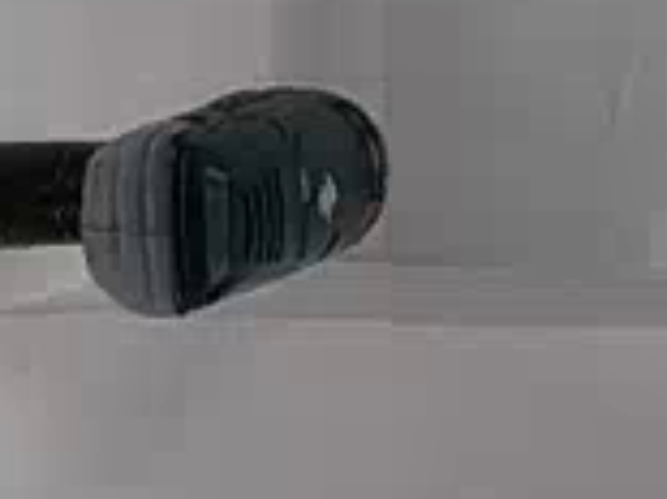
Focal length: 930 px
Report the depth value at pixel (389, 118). 94.6 cm
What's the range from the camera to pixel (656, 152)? 91.9 cm
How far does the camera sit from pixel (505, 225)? 93.9 cm
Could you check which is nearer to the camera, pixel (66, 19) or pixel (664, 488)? pixel (664, 488)
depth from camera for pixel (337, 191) 24.1 cm
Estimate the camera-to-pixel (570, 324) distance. 36.1 cm
